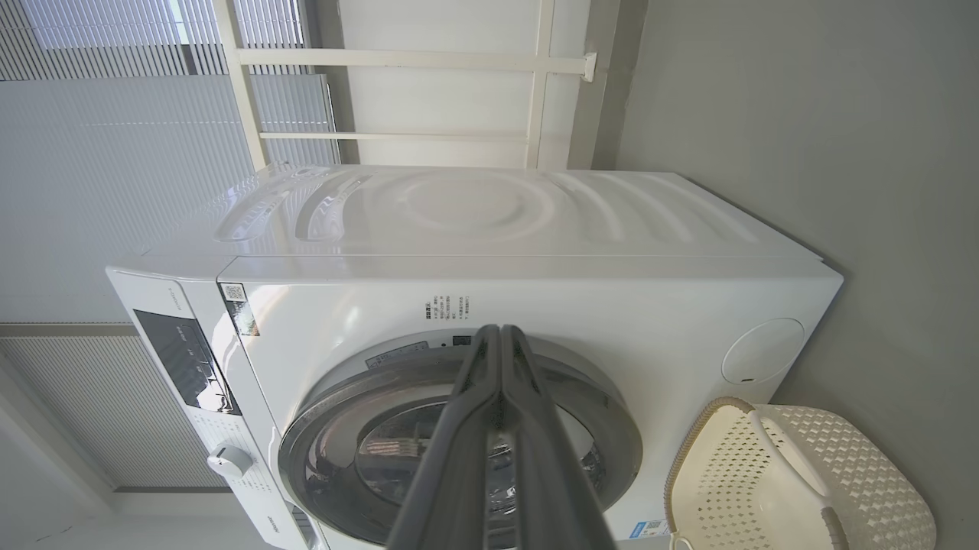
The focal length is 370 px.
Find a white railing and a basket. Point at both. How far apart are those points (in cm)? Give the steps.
White railing: pixel (538, 63), depth ≈ 97.1 cm
Basket: pixel (780, 448), depth ≈ 35.6 cm
Difference across the image ≈ 74.3 cm
Depth difference = 97.1 - 35.6 = 61.5 cm
Straight-line distance = √(difference across the image² + depth difference²) = √(74.3² + 61.5²) = 96.5 cm
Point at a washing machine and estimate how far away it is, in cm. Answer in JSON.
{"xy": [314, 296], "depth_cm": 36.5}
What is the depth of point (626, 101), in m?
0.941
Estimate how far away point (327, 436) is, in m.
0.421
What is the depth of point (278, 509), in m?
0.557
